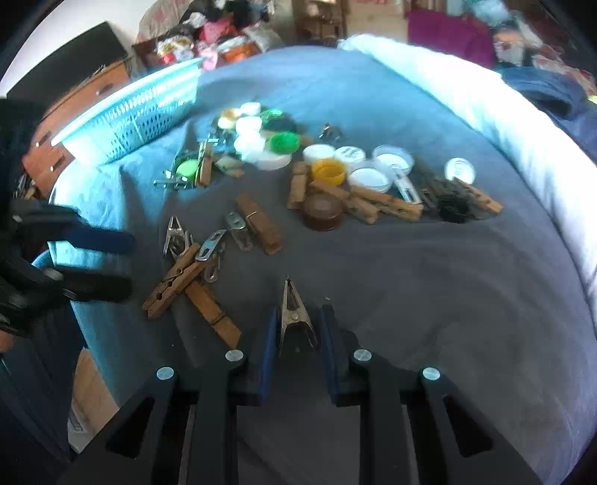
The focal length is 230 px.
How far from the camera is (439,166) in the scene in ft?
0.657

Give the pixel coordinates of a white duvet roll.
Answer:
(485,108)

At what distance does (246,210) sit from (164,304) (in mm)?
89

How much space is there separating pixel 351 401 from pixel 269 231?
116 mm

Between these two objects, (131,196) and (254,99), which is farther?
(254,99)

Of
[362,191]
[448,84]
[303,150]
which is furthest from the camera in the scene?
[448,84]

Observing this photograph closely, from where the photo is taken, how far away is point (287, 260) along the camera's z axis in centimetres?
14.8

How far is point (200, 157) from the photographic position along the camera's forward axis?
20.6cm

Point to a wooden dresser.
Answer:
(56, 126)

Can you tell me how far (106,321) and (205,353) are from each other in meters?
0.095

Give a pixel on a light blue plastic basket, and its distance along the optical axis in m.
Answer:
(137, 108), 0.224 m

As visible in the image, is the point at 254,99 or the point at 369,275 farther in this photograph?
the point at 254,99

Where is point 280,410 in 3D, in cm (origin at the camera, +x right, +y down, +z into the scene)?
(-0.9, 8.0, 9.5)

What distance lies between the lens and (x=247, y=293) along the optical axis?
0.137 meters

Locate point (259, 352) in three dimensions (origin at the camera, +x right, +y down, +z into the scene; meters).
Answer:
(-0.015, 0.039, 0.081)

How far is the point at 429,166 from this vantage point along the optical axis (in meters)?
0.200

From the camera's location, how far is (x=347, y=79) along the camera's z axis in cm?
40.8

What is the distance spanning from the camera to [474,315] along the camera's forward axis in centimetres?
10.8

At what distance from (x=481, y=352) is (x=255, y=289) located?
0.147m

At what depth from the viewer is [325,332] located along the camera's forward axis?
0.095 meters

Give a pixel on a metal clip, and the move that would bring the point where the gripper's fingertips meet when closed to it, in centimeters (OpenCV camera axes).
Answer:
(294, 317), offset (-0.3, -0.4, -1.8)
